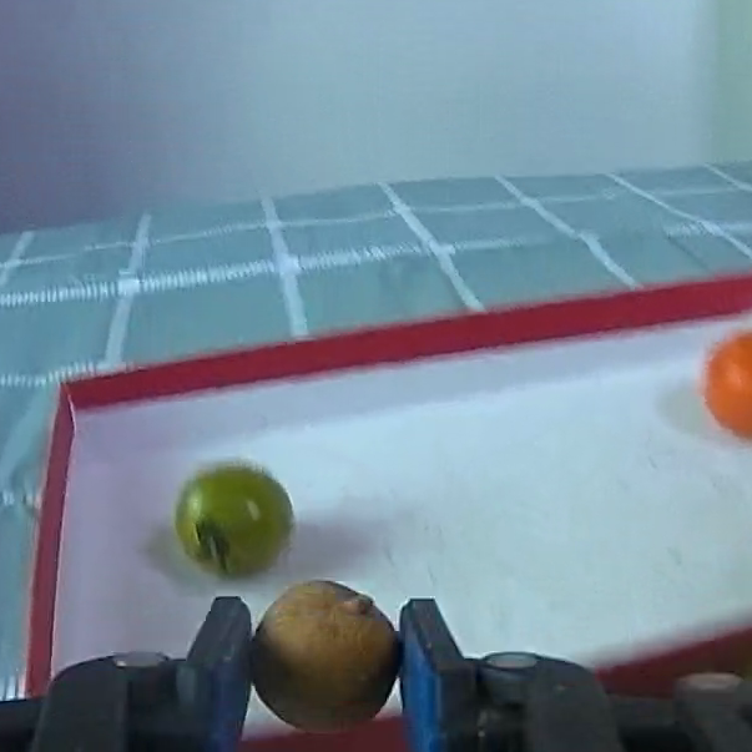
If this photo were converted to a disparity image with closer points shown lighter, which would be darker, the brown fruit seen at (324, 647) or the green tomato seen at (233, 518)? the green tomato
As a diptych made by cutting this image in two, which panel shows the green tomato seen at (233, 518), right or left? left
